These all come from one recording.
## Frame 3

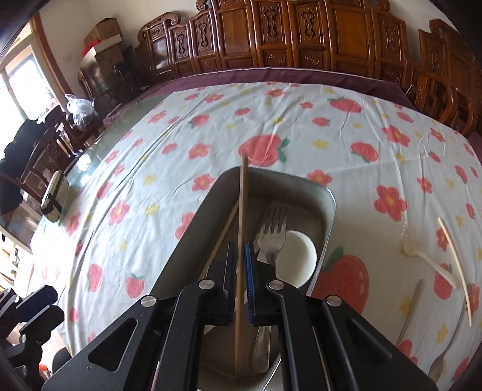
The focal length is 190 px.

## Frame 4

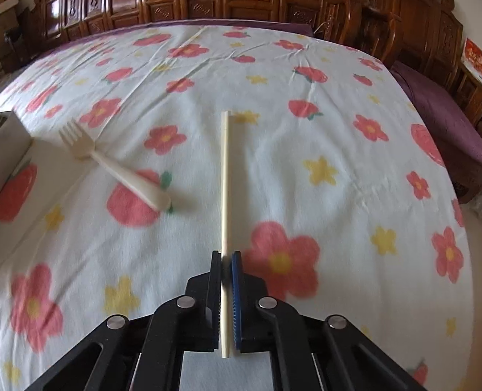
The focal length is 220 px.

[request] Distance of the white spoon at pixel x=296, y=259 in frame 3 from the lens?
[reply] approximately 159 millimeters
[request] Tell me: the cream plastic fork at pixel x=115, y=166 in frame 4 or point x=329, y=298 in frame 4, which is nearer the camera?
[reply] point x=329, y=298 in frame 4
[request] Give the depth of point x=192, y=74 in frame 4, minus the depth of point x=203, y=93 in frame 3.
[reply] -252 millimeters
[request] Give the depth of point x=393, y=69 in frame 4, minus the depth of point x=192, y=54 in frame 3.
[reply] -452 millimeters
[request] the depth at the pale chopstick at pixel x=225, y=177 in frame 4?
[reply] approximately 157 millimeters
